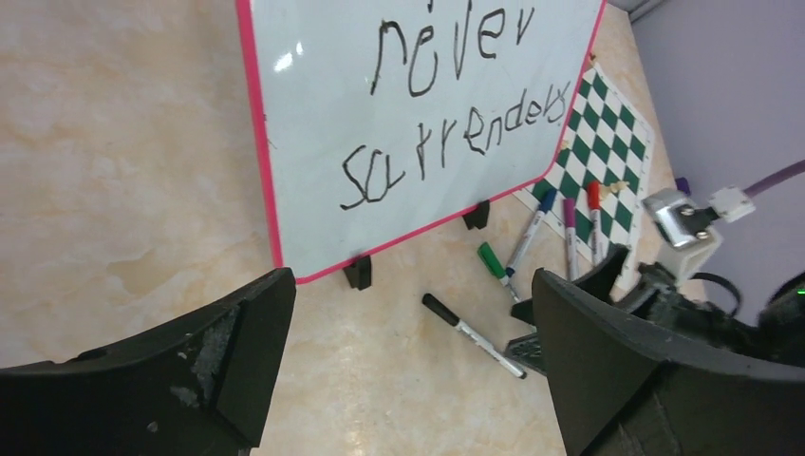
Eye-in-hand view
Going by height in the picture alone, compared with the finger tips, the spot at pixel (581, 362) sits lower.
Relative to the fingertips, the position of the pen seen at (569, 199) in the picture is higher.
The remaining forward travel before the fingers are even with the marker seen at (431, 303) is 11.4 cm.
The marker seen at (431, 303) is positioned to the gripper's right.
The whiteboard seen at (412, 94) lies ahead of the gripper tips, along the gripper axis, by 18.1 cm.
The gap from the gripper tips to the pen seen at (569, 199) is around 43.8 cm.
